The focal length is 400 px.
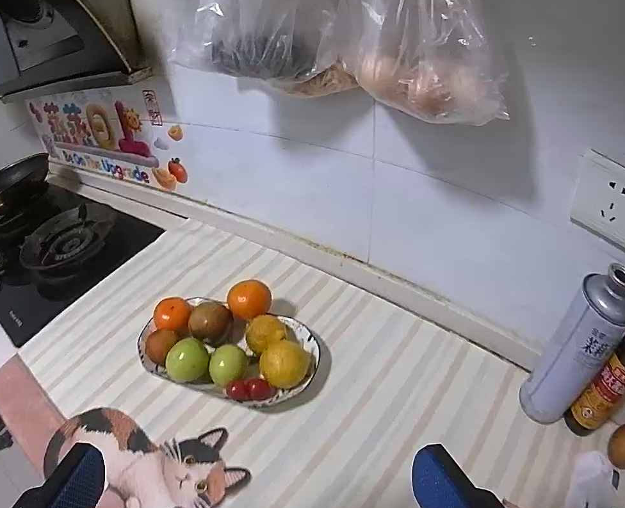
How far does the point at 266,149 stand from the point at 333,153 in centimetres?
12.5

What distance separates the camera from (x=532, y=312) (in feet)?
1.61

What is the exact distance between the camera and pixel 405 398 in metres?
0.50

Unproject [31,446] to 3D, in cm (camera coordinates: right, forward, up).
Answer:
(-41.0, 42.1, -26.7)

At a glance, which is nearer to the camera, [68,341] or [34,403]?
[34,403]

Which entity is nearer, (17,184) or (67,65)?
(67,65)

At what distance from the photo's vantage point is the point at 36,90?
2.497 ft

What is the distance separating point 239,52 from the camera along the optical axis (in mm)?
398

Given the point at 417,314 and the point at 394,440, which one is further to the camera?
the point at 417,314

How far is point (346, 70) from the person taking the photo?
417mm

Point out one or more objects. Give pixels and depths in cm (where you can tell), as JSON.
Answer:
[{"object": "cat-shaped mat", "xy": [164, 466], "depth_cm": 41.7}, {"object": "sauce bottle", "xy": [618, 375]}, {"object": "spray can", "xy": [573, 343], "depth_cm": 37.8}, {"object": "oval patterned plate", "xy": [316, 353], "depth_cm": 52.6}, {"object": "pan", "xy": [9, 186]}]

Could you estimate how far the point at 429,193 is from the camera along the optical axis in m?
0.51

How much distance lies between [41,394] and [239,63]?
1.853 feet

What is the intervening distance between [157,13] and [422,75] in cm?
49.2

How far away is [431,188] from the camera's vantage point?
0.50 meters

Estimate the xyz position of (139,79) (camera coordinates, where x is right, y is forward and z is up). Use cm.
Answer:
(-28.0, 59.4, 31.7)

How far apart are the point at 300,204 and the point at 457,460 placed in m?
0.46

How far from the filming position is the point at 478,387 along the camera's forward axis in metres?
0.51
